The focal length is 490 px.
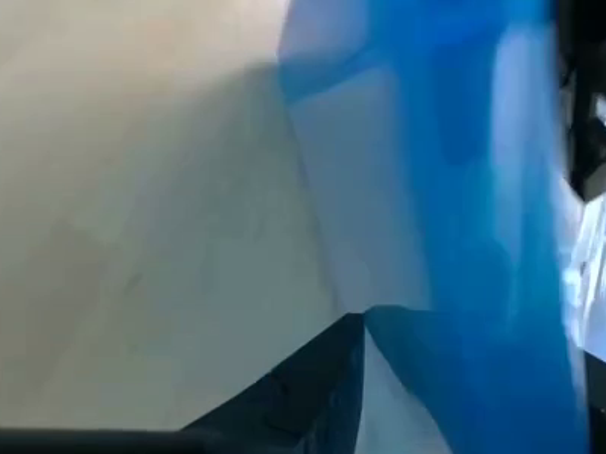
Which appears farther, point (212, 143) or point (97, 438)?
point (212, 143)

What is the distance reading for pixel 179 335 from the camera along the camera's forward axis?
136 mm

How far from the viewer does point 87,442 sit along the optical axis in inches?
1.45

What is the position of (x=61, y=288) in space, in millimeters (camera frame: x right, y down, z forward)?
(-53, 14, 115)

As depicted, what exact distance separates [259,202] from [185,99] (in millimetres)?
36

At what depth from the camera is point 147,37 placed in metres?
0.131

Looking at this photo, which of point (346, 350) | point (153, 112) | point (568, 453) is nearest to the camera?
point (568, 453)

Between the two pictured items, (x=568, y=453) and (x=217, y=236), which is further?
(x=217, y=236)

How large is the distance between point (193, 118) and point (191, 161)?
0.012 metres

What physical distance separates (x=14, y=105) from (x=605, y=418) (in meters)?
0.121

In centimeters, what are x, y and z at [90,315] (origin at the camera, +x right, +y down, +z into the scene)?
(-4.8, 2.1, 11.9)

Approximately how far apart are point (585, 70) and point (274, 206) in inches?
4.67

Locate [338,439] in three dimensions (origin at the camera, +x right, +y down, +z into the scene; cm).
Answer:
(0.6, 3.3, 7.5)

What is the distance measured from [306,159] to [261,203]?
21 mm

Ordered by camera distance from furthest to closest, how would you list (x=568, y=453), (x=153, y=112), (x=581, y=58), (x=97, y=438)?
(x=581, y=58) > (x=153, y=112) > (x=568, y=453) > (x=97, y=438)

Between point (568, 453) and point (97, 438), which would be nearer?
point (97, 438)

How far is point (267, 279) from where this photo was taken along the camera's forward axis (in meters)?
0.158

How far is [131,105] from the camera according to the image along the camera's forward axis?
0.417 feet

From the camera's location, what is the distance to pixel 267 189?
0.518ft

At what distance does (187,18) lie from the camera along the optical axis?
138 mm

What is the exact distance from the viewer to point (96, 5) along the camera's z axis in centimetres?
12.2

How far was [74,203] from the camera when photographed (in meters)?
0.118

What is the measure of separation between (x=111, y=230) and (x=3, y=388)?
3.9 cm
